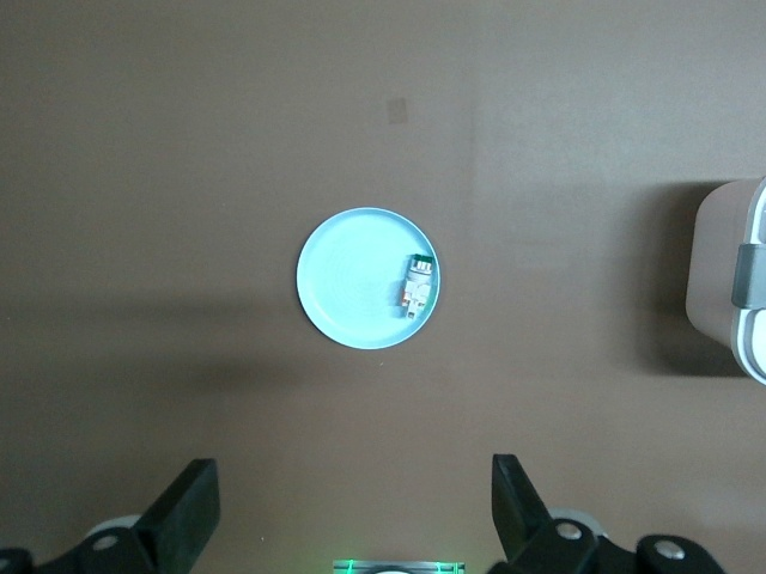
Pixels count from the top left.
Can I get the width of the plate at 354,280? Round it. 19 cm
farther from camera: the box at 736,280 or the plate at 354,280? the plate
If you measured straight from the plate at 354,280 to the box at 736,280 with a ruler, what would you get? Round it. 42 cm
